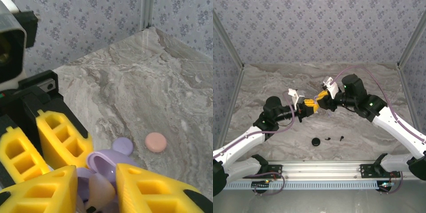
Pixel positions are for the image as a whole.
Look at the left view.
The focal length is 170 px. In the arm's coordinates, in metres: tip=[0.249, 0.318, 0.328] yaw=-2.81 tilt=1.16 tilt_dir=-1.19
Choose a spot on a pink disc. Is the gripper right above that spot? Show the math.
Pink disc: pixel (155, 142)
Spot straight below the gripper: (98, 176)
Gap right in the image: about 0.107 m
Gap up in the image: about 0.166 m
Image right, in the arm's axes = (cos(yaw), sin(yaw)) = (cos(-2.81), sin(-2.81)) = (-0.946, -0.326)
Image up, in the arm's axes = (-sin(yaw), cos(yaw)) = (0.326, -0.946)
Move = gap right * image right + gap up * image up = 0.107 * (-0.946, -0.326) + 0.166 * (0.326, -0.946) = (-0.047, -0.192) m
Goal = tip + move = (0.249, 0.318) + (-0.047, -0.192) = (0.202, 0.126) m
Length of the move = sqrt((-0.047)^2 + (-0.192)^2) = 0.198 m
Lined up (within 0.02 m)? 0.198 >= 0.02, so no
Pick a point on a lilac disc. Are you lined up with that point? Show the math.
Lilac disc: pixel (122, 145)
Spot straight below the gripper: (98, 176)
Gap right in the image: about 0.030 m
Gap up in the image: about 0.164 m
Image right, in the arm's axes = (cos(yaw), sin(yaw)) = (cos(-2.81), sin(-2.81)) = (-0.946, -0.326)
Image up, in the arm's axes = (-sin(yaw), cos(yaw)) = (0.326, -0.946)
Move = gap right * image right + gap up * image up = 0.030 * (-0.946, -0.326) + 0.164 * (0.326, -0.946) = (0.025, -0.165) m
Goal = tip + move = (0.249, 0.318) + (0.025, -0.165) = (0.274, 0.153) m
Length of the move = sqrt(0.025^2 + (-0.165)^2) = 0.167 m
Lined up (within 0.02 m)? 0.167 >= 0.02, so no
